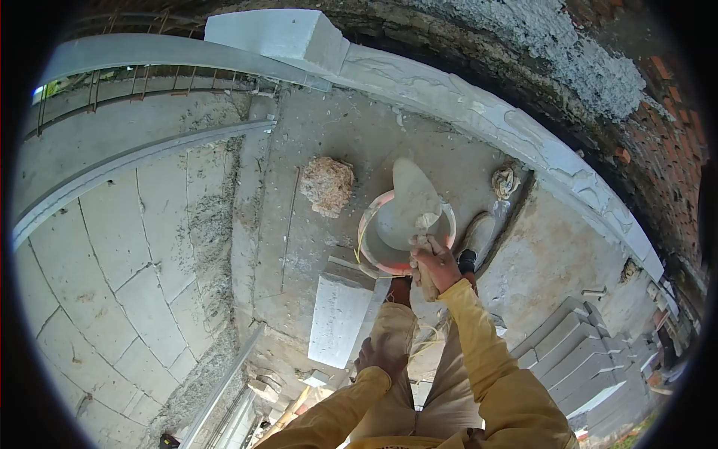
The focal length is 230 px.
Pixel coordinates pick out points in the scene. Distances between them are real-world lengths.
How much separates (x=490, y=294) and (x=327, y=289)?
70.4cm

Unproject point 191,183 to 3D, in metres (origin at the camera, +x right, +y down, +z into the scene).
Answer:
(-0.604, -0.120, 0.627)

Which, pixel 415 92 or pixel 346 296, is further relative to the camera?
pixel 346 296

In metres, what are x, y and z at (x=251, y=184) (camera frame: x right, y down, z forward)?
(-0.469, -0.140, 0.870)

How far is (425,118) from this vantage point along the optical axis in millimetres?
703

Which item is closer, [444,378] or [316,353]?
[444,378]

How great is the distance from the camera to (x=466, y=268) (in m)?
0.760

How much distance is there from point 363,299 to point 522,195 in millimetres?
723

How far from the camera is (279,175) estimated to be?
2.896 feet

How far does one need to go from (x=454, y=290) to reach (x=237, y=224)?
0.982 meters

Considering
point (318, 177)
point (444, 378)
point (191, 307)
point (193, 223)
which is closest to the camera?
point (444, 378)

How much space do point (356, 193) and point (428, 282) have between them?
509 mm

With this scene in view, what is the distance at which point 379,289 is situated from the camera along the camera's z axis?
1.067 metres

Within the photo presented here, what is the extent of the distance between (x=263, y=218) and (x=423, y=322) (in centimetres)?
93.9

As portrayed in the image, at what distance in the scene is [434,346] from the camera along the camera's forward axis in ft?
3.470

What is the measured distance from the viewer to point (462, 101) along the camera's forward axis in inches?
17.72

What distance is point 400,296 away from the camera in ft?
2.344

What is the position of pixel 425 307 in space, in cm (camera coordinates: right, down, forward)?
(29.4, 43.4, 103.3)

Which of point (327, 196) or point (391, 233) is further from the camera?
point (391, 233)

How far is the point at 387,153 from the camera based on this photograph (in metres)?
0.787

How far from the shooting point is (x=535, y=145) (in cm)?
44.4

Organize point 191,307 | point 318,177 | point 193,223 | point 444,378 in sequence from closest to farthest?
point 444,378
point 318,177
point 193,223
point 191,307

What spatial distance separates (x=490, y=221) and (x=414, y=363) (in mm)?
938
